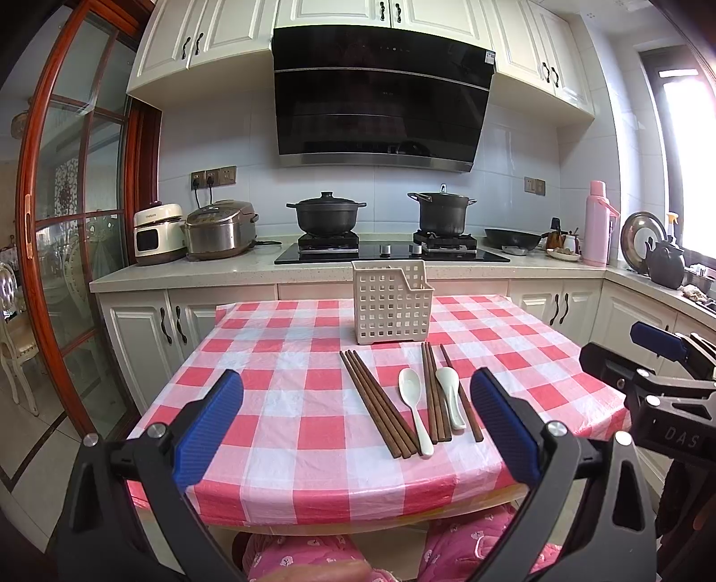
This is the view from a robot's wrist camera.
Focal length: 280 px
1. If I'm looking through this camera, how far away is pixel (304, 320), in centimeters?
around 63.8 cm
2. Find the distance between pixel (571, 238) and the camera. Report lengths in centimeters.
around 107.2 cm
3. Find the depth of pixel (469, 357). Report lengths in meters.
around 0.463 m
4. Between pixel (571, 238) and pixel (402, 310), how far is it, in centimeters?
around 120.0 cm
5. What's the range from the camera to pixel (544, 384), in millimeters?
around 357 mm
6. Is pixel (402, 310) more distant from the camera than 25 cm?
yep
